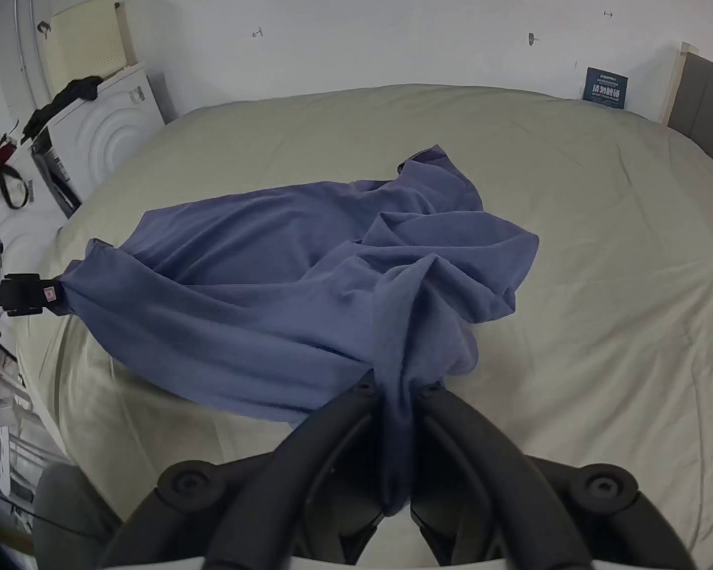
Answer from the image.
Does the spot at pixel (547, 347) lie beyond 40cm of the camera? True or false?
False.
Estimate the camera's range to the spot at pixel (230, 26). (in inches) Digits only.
28.8
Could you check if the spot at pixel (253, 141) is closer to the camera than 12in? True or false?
False.
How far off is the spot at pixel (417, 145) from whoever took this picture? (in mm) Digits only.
453
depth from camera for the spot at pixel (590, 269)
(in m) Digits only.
0.245
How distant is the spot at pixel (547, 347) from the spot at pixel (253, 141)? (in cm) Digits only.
69.2
